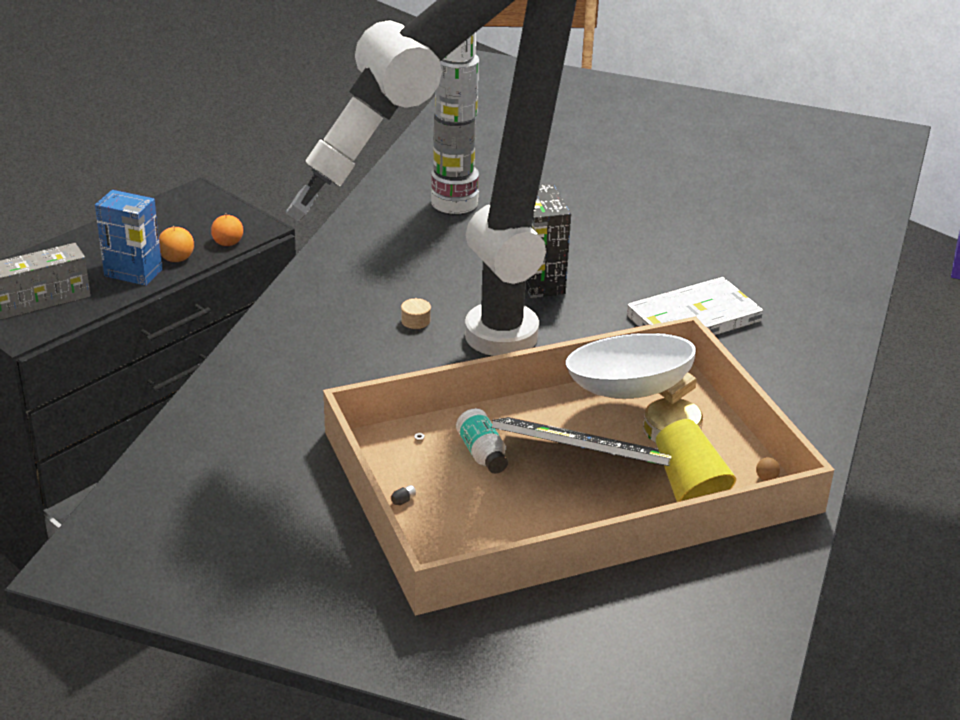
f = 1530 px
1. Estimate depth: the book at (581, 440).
2.06 m.
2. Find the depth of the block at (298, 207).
2.12 m.
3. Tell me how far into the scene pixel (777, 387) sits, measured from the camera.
2.36 m.
